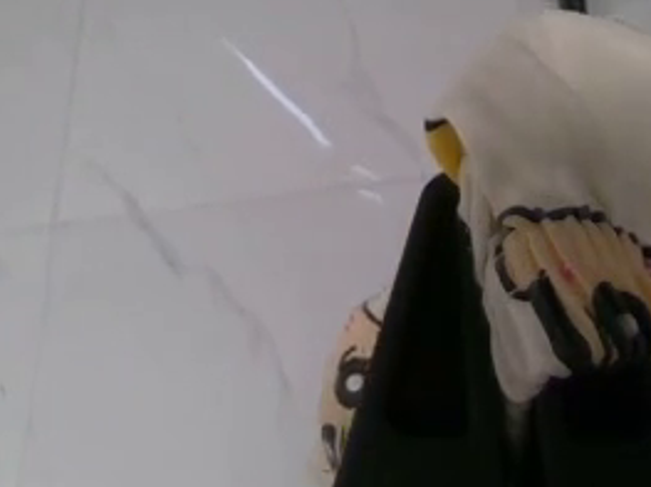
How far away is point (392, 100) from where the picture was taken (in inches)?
44.52

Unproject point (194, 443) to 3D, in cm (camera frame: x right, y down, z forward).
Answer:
(-16.6, 26.3, 109.1)

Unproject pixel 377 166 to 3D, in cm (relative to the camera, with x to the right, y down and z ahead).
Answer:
(7.7, -10.7, 110.9)

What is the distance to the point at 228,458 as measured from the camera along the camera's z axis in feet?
3.495

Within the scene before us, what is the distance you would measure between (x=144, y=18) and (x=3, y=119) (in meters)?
0.290

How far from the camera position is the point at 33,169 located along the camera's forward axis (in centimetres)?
132.5

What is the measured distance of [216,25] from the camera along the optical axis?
1.276m

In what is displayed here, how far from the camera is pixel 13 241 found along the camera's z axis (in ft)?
4.264

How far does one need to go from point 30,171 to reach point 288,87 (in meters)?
0.447

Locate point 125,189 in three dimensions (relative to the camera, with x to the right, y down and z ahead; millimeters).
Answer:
(-297, -83, 1250)

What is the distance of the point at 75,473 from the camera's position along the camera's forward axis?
3.753ft

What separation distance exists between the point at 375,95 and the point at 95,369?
1.823 ft

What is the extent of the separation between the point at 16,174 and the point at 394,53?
2.110ft

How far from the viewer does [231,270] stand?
45.09 inches

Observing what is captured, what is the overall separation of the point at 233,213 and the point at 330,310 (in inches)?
8.33

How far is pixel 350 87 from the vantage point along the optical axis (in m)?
1.159

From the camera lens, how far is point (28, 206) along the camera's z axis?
130.8cm
